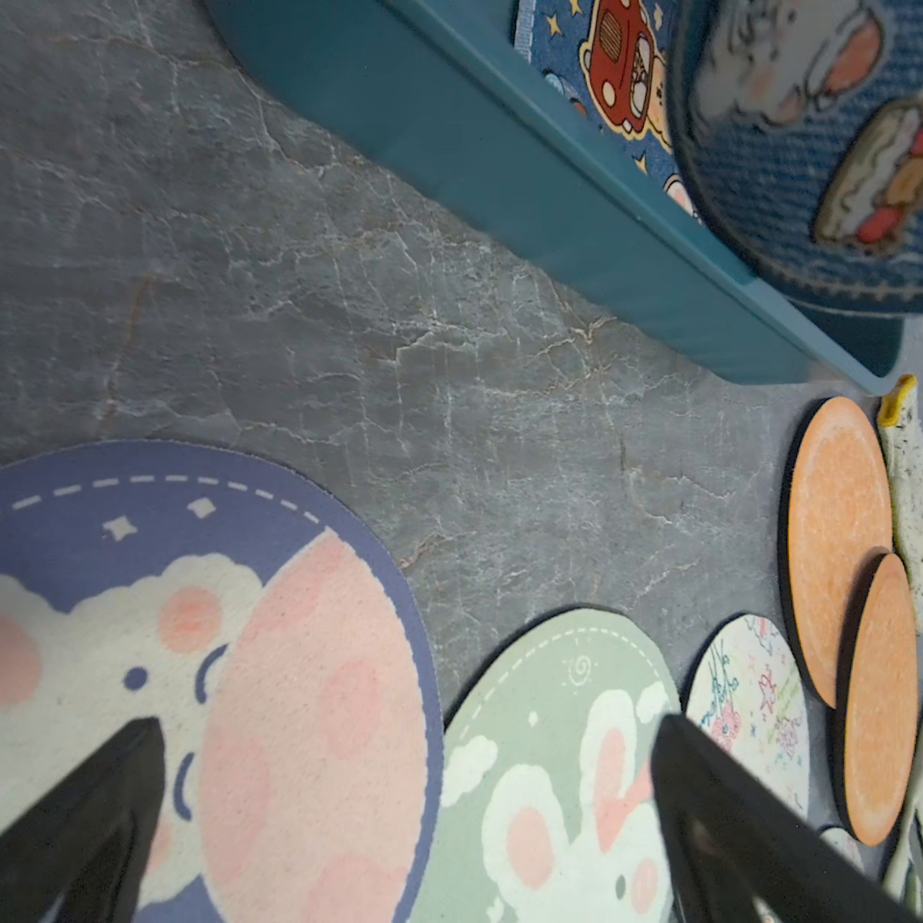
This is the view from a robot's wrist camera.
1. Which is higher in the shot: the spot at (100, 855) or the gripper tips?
the gripper tips
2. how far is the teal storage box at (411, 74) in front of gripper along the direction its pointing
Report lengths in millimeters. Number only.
83
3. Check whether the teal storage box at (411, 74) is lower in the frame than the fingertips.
no
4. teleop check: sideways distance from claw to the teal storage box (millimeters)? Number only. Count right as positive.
4
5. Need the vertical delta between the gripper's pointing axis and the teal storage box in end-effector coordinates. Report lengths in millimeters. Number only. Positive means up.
108
